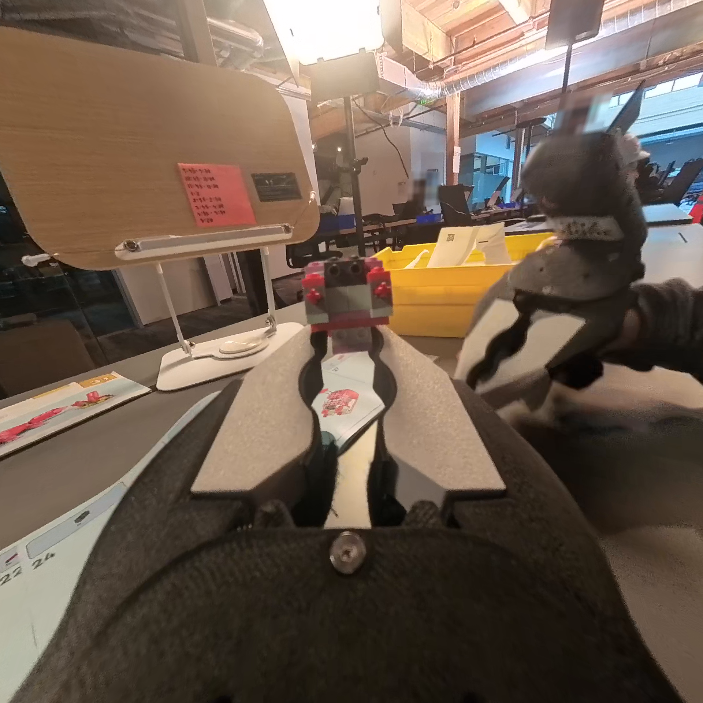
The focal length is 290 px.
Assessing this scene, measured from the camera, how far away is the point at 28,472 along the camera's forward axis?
24.9 centimetres

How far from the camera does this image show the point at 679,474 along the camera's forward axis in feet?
0.598

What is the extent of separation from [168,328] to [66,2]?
2.582m

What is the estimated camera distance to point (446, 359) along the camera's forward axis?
35.9cm

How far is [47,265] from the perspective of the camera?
325.0 cm

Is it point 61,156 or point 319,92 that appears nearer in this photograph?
point 61,156

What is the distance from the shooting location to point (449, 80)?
188.56 inches

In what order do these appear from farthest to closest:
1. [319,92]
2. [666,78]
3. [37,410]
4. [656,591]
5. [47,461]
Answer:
[666,78] → [319,92] → [37,410] → [47,461] → [656,591]

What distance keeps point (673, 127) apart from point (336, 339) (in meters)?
7.350

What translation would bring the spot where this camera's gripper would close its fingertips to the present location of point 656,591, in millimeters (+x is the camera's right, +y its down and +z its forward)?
(135, 121, -21)

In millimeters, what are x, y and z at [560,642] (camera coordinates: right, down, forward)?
(29, 41, 41)

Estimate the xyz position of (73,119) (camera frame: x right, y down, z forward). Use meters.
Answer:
(-0.293, -0.244, 0.311)

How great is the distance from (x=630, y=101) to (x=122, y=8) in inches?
143.62

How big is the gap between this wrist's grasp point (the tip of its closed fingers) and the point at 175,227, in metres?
0.328

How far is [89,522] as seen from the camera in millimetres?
194

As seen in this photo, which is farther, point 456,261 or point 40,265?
point 40,265

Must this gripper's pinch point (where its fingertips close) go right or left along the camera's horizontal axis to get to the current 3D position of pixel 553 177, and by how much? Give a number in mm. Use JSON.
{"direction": "right", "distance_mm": 115}

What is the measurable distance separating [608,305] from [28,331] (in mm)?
3003

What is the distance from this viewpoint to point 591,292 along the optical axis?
0.626 ft

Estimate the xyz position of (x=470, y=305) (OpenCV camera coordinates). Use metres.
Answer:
(0.153, -0.059, 0.381)

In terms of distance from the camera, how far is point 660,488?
17.6 centimetres

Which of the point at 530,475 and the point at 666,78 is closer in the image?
the point at 530,475

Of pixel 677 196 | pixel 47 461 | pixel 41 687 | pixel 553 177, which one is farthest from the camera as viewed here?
pixel 677 196

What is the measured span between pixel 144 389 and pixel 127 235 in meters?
0.179

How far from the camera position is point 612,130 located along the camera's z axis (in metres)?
0.147

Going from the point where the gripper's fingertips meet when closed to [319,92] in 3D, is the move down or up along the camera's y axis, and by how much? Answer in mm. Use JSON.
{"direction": "up", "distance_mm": 638}

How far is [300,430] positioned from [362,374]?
0.880 feet
